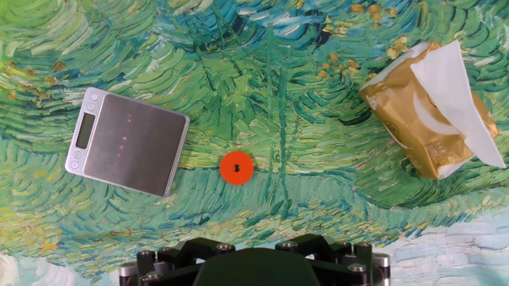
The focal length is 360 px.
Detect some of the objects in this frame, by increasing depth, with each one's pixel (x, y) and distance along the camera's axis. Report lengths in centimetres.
gold tissue pack: [425, 99]; 37.5 cm
silver digital scale: [121, 141]; 42.4 cm
orange round disc: [236, 168]; 43.6 cm

